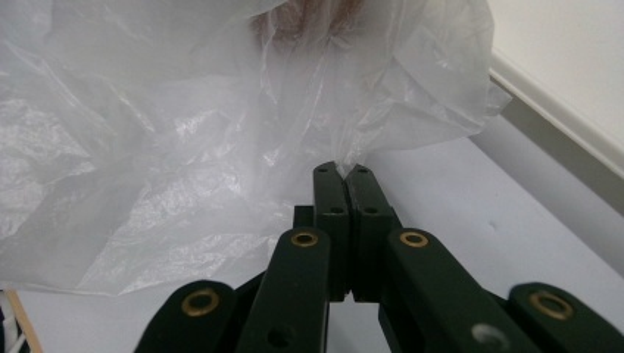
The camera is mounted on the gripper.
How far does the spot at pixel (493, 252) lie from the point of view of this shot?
4.5 inches.
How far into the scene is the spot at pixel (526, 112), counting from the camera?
5.1 inches.
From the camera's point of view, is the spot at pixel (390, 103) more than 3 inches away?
Yes.
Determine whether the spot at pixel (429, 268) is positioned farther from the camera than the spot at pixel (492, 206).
No.
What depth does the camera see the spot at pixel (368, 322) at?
4.4 inches.
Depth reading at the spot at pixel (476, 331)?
1.8 inches.
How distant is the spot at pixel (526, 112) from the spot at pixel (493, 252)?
2.4 inches.
